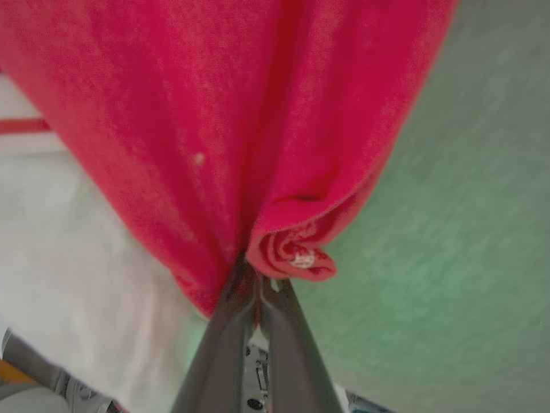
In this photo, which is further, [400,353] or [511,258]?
[400,353]

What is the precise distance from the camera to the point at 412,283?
0.315 feet

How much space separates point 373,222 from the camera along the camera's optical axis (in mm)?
91

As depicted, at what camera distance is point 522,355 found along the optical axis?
0.317 feet

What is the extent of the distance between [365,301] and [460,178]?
5.2cm

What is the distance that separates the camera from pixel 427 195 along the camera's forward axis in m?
0.082

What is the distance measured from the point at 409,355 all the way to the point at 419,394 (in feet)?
0.067

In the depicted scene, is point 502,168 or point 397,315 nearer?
point 502,168

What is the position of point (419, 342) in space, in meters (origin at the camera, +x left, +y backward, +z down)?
(-0.051, -0.105, 0.049)

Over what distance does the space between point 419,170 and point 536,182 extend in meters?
0.026

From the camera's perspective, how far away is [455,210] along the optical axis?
0.081 metres

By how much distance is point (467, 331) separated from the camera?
9.8 cm

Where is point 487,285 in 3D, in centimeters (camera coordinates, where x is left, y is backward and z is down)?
(-6.3, -8.9, 2.4)

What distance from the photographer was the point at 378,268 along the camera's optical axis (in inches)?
3.82

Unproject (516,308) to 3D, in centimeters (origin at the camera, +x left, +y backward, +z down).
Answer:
(-7.3, -9.0, 3.1)

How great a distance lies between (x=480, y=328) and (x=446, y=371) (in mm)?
24

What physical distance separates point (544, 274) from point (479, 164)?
39 mm

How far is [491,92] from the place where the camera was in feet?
0.218

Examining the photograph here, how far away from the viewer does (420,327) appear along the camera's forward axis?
0.102 m

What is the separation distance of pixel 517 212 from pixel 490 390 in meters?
0.072

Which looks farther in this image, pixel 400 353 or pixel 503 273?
pixel 400 353
